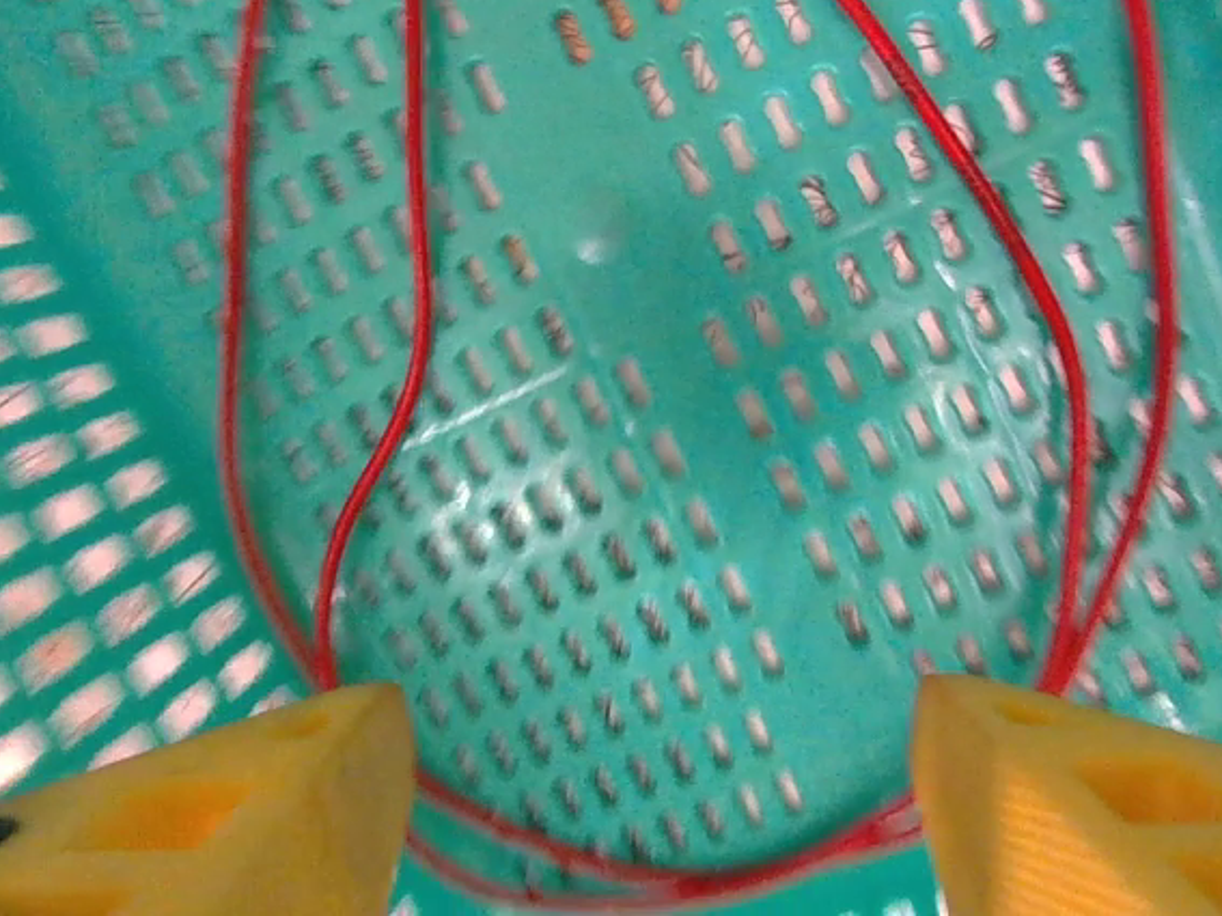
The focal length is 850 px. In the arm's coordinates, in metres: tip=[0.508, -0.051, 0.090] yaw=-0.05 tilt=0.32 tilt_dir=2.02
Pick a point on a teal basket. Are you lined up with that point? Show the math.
Teal basket: at (725, 475)
Where the gripper would land: (716, 522)
Error right in the picture: about 0.001 m
Error up in the picture: about 0.010 m
Picture right, in the arm's axes = (cos(yaw), sin(yaw)) = (cos(-0.05), sin(-0.05)) = (0.999, -0.050)
Picture up, in the arm's axes = (-sin(yaw), cos(yaw)) = (0.050, 0.999)
Move = error right * picture right + error up * picture up = 0.001 * (0.999, -0.050) + 0.010 * (0.050, 0.999) = (0.001, 0.010) m
Goal = tip + move = (0.508, -0.051) + (0.001, 0.010) = (0.509, -0.041) m
Distance to move = sqrt(0.001^2 + 0.010^2) = 0.010 m
Lined up (within 0.02 m)? 0.010 < 0.02, so yes
